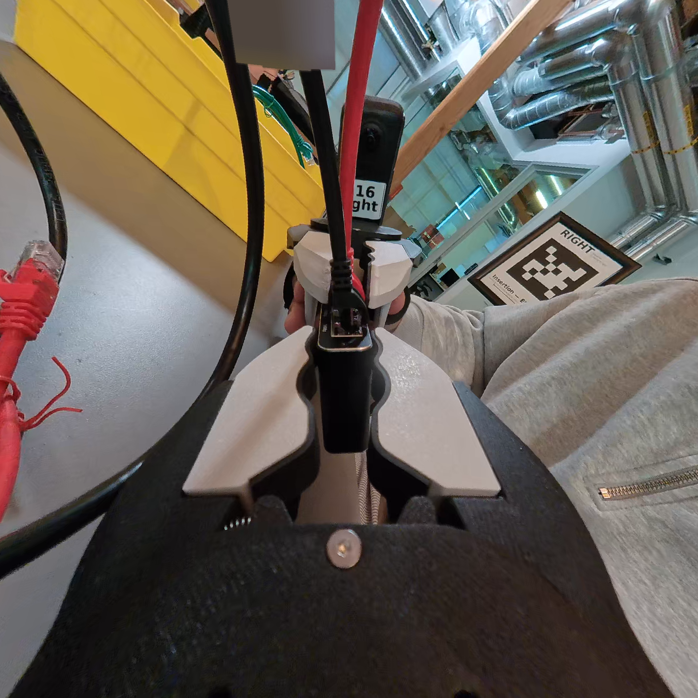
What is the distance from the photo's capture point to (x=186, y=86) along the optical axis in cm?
25.4

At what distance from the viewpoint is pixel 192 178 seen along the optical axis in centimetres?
29.8

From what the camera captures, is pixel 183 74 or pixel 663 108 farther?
pixel 663 108

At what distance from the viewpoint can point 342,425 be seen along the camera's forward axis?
0.124 m

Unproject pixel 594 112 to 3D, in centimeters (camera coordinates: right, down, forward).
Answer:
(243.4, -233.7, 289.8)

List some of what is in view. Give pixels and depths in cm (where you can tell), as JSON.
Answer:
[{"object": "red cord", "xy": [357, 113]}, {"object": "small black switch", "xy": [343, 400], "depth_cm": 11.8}, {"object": "black ethernet plug", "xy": [341, 298], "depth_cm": 11.4}]

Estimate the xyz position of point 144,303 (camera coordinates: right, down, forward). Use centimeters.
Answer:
(-12.1, -2.7, 17.3)

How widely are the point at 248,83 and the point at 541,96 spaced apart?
456.2 cm

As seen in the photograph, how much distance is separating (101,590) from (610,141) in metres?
4.031

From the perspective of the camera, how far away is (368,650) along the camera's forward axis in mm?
40

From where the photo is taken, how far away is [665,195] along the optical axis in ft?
7.605

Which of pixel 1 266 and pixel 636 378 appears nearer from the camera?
pixel 1 266

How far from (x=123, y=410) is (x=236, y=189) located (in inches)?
10.18

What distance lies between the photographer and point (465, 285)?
303.8 centimetres

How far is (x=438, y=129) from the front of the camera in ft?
7.876

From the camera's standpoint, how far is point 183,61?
24.4 cm

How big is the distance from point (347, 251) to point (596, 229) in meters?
3.620

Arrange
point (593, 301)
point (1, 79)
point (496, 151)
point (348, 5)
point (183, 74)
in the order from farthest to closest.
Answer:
point (348, 5) > point (496, 151) > point (593, 301) > point (183, 74) > point (1, 79)
